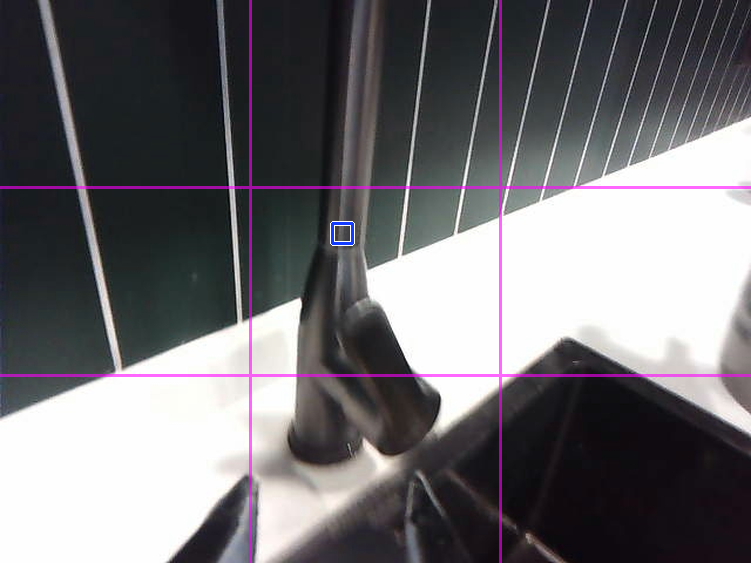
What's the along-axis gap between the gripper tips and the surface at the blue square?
18 cm.
